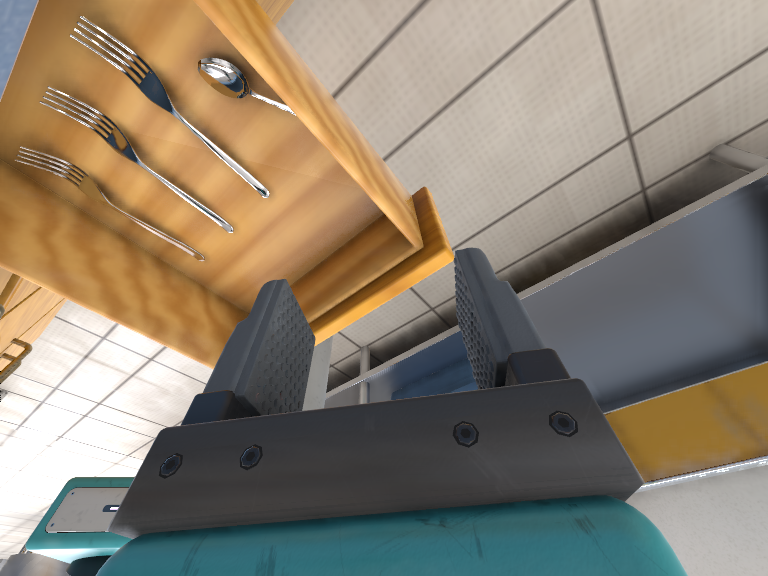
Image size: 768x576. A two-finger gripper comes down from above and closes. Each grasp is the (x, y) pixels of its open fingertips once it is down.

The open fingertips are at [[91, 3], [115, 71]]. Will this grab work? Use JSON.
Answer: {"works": false, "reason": "slips"}

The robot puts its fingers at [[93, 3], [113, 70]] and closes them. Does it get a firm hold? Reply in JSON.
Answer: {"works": false, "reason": "slips"}

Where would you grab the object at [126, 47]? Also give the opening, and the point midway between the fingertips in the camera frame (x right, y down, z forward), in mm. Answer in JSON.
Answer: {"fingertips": [[94, 61], [122, 24]], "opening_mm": 47, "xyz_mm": [-245, -217, 270]}

